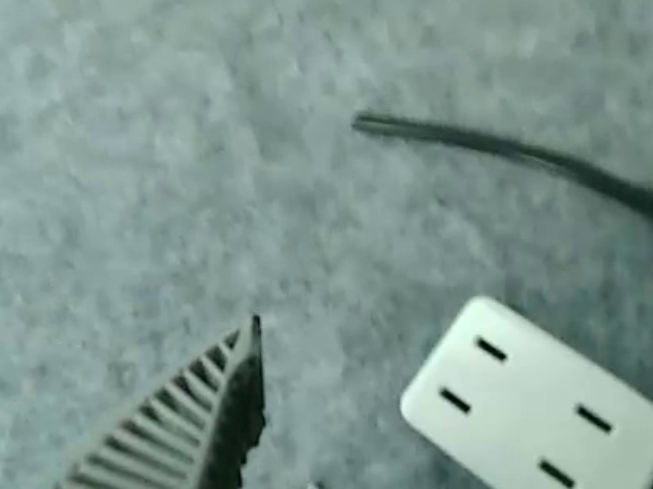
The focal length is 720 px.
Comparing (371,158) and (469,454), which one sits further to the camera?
(371,158)

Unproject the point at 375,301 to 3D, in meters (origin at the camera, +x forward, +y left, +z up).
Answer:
(0.170, -0.011, -0.014)

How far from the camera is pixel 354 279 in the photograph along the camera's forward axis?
0.173m

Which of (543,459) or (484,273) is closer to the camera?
(543,459)

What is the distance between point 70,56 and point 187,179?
6.6 centimetres

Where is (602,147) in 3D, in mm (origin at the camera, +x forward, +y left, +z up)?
(166, -65, 23)

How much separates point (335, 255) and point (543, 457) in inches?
2.72

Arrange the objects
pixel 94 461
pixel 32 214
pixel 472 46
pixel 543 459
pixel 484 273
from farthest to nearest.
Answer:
pixel 32 214, pixel 472 46, pixel 484 273, pixel 543 459, pixel 94 461

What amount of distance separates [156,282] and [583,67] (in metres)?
0.121

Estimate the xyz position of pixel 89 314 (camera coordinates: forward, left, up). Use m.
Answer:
(0.192, 0.062, -0.018)

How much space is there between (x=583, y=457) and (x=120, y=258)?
0.125 metres

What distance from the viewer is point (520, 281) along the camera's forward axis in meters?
0.162

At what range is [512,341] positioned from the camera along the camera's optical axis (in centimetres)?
13.9

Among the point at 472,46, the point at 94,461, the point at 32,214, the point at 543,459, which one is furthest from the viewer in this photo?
the point at 32,214

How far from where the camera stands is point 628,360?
5.90 inches

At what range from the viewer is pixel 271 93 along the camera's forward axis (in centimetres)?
19.8

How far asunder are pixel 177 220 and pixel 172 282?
17 millimetres

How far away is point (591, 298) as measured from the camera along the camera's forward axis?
0.512 ft

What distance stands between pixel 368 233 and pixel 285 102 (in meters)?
0.046

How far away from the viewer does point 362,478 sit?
0.158m

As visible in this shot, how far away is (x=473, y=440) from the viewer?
135mm

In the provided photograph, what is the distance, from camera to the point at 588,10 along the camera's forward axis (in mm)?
179

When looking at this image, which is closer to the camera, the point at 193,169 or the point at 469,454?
the point at 469,454
